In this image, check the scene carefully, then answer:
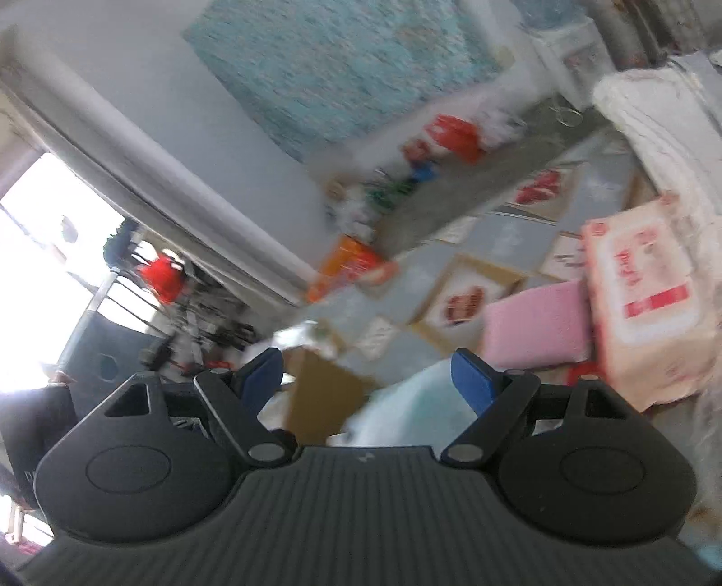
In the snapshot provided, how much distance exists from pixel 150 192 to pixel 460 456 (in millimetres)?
2184

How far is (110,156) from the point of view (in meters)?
1.515

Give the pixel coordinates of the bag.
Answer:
(406, 405)

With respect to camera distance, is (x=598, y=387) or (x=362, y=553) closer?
(x=362, y=553)

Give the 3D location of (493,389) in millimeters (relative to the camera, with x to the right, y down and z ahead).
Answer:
(39, 34, 95)

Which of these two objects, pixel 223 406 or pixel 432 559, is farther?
pixel 223 406

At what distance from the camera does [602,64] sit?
894mm

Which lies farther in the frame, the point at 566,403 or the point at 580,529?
the point at 566,403

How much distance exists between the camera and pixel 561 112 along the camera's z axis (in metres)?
1.254

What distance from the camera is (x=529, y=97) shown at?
126.7 cm

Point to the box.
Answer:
(325, 397)

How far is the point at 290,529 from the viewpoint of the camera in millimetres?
38

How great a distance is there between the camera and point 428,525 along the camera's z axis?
3.9 centimetres

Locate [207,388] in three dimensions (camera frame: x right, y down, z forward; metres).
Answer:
(-0.043, 0.029, 0.081)

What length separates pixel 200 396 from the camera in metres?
0.079

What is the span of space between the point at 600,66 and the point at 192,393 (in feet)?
5.159

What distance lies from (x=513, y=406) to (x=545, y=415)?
0.051 feet

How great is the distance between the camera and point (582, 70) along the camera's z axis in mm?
945

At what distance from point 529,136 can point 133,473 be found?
179.2 centimetres

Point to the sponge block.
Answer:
(536, 325)
